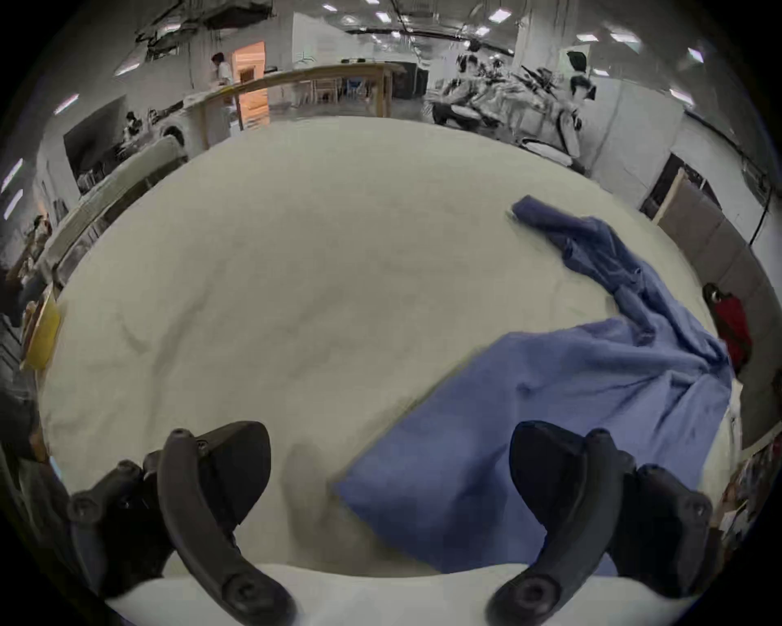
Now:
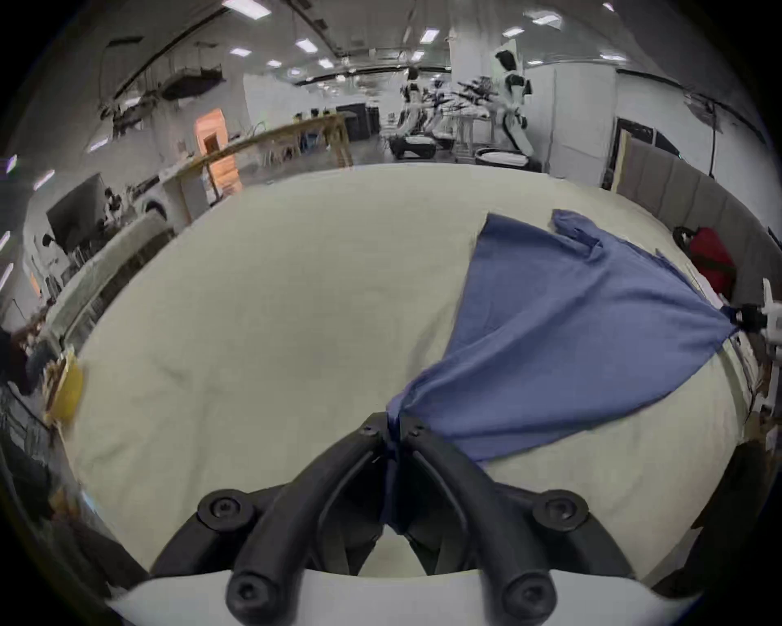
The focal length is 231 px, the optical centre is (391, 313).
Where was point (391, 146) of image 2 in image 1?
[434, 111]
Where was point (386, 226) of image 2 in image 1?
[428, 181]
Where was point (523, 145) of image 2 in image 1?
[572, 146]
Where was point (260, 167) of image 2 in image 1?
[293, 106]
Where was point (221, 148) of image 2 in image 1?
[254, 79]
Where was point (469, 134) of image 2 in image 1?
[518, 120]
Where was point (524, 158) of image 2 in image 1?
[570, 158]
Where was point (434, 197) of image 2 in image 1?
[486, 165]
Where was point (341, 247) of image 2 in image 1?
[366, 193]
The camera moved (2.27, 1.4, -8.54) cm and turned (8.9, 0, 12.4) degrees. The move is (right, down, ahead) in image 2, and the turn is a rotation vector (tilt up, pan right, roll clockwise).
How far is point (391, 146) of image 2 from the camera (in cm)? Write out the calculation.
Same point in image 1: (434, 111)
Lens distortion: too large to triangulate
Depth ~ 291.7 cm
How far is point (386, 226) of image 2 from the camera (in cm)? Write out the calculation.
Same point in image 1: (428, 181)
Lens distortion: too large to triangulate
Depth ~ 37.2 cm
